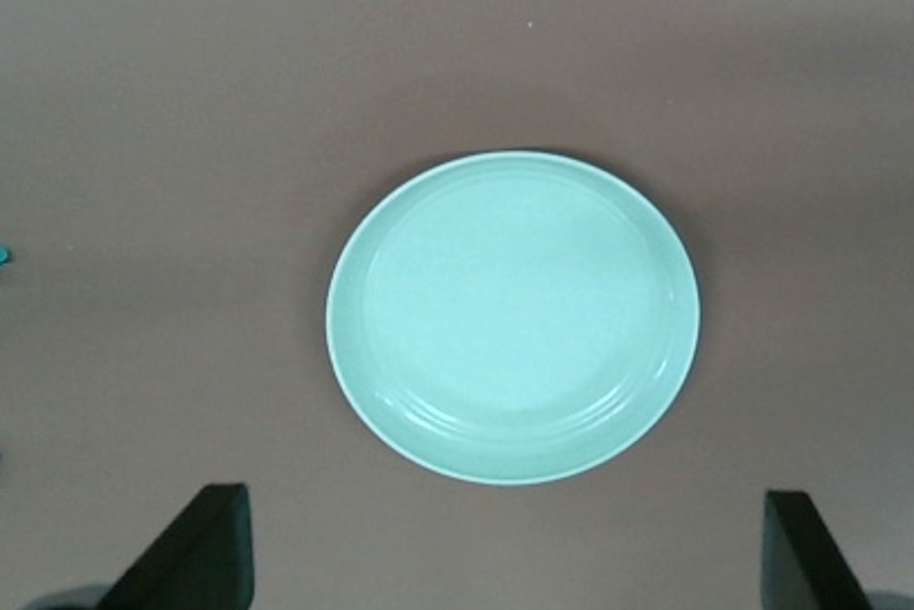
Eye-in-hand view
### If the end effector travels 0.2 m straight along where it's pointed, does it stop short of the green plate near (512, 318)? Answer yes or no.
yes

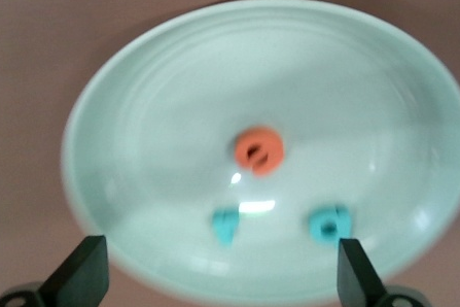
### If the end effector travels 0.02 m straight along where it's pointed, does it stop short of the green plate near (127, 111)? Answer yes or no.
yes

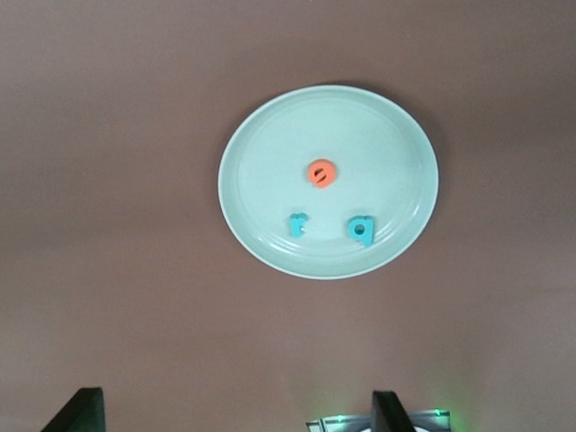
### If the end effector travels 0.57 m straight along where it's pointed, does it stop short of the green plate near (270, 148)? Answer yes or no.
no

